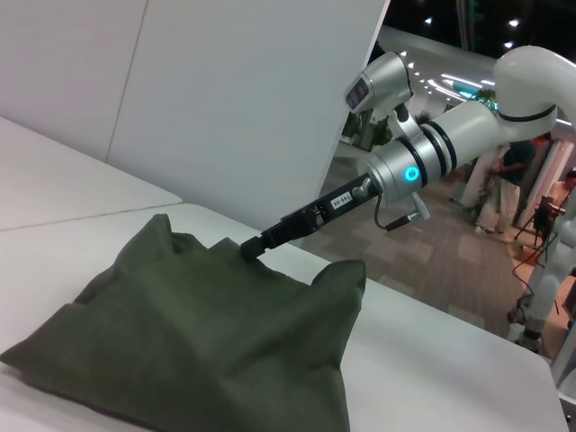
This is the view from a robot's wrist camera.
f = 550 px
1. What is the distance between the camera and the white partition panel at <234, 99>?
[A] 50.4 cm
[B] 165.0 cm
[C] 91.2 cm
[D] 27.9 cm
C
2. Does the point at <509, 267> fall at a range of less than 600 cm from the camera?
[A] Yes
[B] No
A
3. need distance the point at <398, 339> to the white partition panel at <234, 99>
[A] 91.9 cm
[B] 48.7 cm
B
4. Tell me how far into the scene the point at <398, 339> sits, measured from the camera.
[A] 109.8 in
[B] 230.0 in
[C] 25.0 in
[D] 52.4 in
C
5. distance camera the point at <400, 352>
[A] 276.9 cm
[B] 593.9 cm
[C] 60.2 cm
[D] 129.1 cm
C
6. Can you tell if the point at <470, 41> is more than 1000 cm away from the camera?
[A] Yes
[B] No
B
